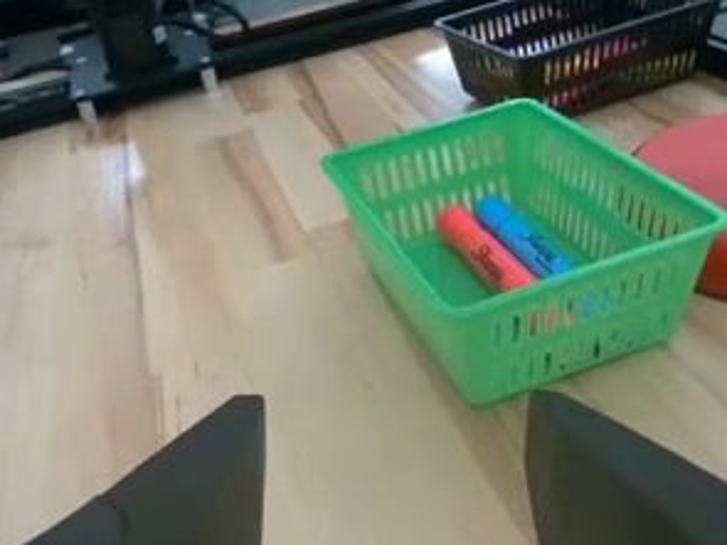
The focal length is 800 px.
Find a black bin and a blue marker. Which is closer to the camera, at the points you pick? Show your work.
Black bin: at (597, 38), depth ≈ 48.2 cm
Blue marker: at (499, 220), depth ≈ 38.3 cm
Comparison: 38.3 < 48.2
Closer: blue marker
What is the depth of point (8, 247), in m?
0.504
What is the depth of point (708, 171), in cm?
37.4
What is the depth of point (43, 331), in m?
0.414
